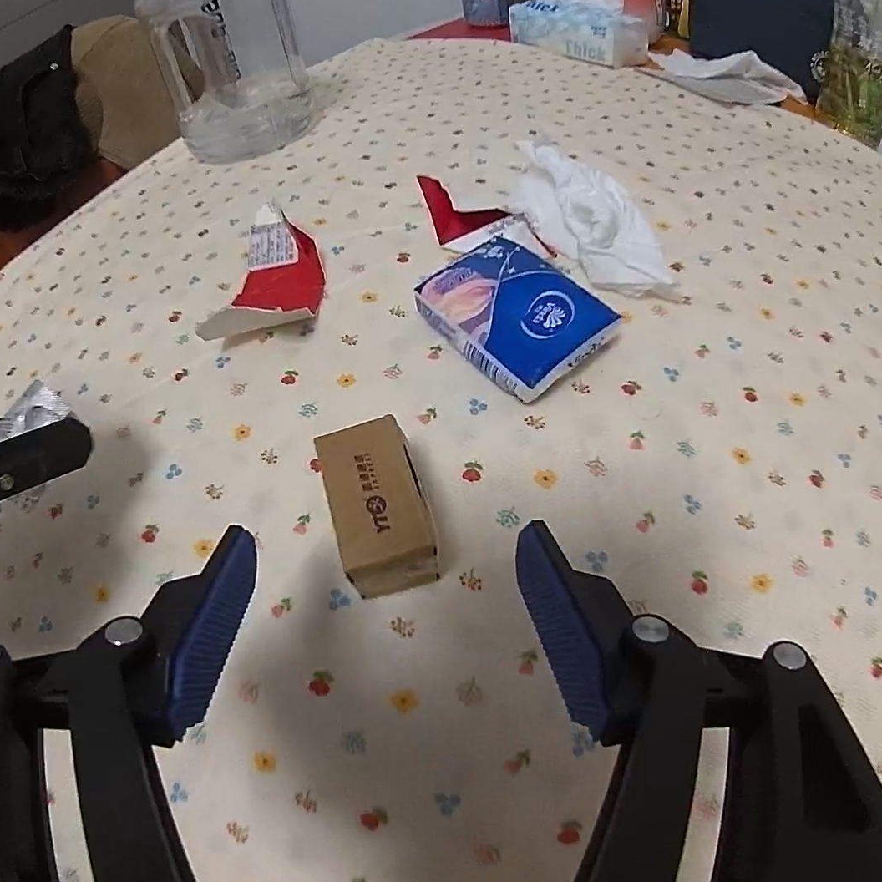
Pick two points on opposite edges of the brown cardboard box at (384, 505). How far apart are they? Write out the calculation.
Actual size ~ 2.7 cm
Opposite edges: (332, 519), (424, 495)
Size in the image = sqrt((424 - 332)**2 + (519 - 495)**2) = 95 px
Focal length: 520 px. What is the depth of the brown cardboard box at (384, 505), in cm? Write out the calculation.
Distance from the camera = focal length * actual size / size in the image = 520 * 2.7 / 95 = 14.8 cm
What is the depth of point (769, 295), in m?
0.20
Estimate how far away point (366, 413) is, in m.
0.20
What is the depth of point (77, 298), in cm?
29.3
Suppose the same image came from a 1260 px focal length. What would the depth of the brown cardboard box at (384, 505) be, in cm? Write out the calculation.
Distance from the camera = focal length * actual size / size in the image = 1260 * 2.7 / 95 = 35.8 cm
